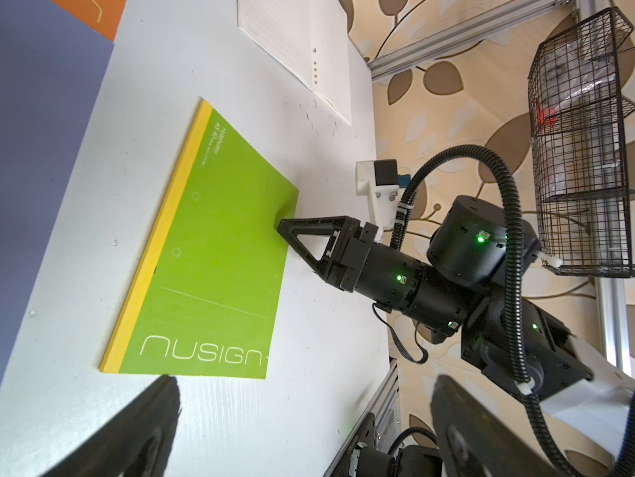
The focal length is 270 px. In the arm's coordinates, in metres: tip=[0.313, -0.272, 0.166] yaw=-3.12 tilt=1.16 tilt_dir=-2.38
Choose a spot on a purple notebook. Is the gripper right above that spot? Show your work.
Purple notebook: pixel (8, 206)
Where the gripper would land: (109, 347)
Gap right in the picture ~ -0.055 m
Gap up in the picture ~ 0.072 m
Picture right, in the arm's axes = (cos(yaw), sin(yaw)) = (cos(-3.12), sin(-3.12)) = (-1.000, -0.022)
Picture up, in the arm's axes = (-sin(yaw), cos(yaw)) = (0.022, -1.000)
Move = gap right * picture right + gap up * picture up = -0.055 * (-1.000, -0.022) + 0.072 * (0.022, -1.000) = (0.057, -0.071) m
Goal = tip + move = (0.313, -0.272) + (0.057, -0.071) = (0.370, -0.343) m
Distance to move = sqrt(0.057**2 + (-0.071)**2) = 0.091 m
Lined up (within 0.02 m)? 0.091 >= 0.02, so no
